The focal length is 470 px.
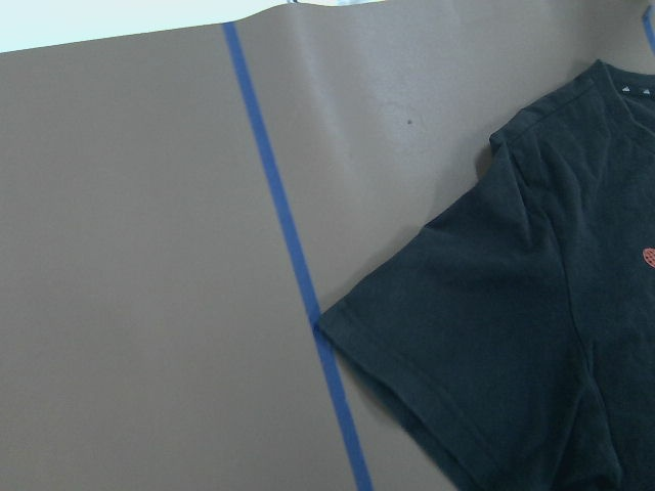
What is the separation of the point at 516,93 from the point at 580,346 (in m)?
0.217

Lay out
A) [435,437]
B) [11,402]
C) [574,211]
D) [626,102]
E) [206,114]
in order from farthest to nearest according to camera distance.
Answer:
[626,102] > [574,211] > [206,114] > [435,437] > [11,402]

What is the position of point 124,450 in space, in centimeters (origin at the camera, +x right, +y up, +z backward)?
(-12.2, -12.2, -28.4)

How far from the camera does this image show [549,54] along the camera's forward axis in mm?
429

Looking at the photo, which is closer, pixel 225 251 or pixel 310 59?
pixel 225 251

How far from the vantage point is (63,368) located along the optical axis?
289 mm

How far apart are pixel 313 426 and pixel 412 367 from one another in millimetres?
77

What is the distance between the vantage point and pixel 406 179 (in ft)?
1.210

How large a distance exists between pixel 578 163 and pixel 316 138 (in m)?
0.222

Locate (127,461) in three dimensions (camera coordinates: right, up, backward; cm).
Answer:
(-11.9, -12.8, -28.3)

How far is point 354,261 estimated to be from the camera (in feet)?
1.127

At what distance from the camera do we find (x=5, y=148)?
0.316 metres

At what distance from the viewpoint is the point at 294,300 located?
12.88 inches

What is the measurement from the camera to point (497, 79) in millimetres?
411

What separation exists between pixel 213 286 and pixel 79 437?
0.387ft

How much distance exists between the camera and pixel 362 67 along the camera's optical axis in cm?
38.6

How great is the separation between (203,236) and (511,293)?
8.99 inches

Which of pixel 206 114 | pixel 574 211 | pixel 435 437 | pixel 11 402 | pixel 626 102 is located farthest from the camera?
pixel 626 102

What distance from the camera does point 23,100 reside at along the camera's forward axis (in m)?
0.327

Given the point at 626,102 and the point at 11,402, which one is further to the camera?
the point at 626,102

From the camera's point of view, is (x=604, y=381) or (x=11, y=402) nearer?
(x=11, y=402)

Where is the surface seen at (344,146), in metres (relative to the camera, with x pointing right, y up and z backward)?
(0.013, 0.077, -0.364)

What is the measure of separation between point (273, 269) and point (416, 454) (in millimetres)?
157
